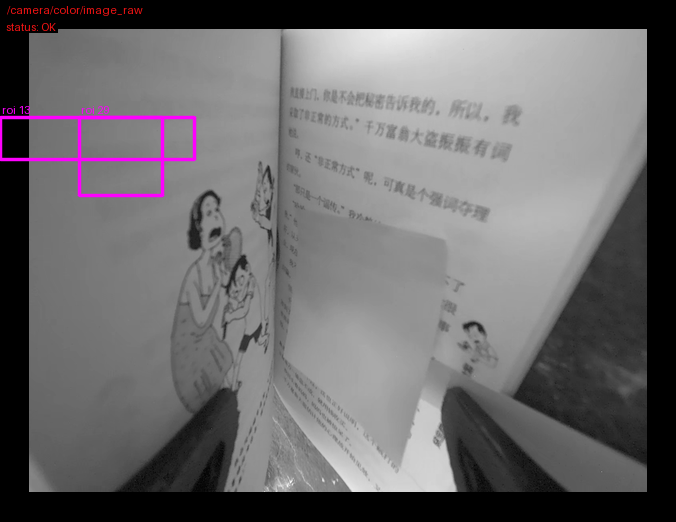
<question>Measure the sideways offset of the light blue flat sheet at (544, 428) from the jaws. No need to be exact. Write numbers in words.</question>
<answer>right six centimetres</answer>
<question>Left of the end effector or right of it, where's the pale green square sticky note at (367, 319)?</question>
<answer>right</answer>
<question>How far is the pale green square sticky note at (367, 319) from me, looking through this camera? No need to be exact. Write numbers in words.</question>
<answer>eleven centimetres</answer>
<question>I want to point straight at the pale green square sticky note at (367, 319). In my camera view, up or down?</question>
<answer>up</answer>
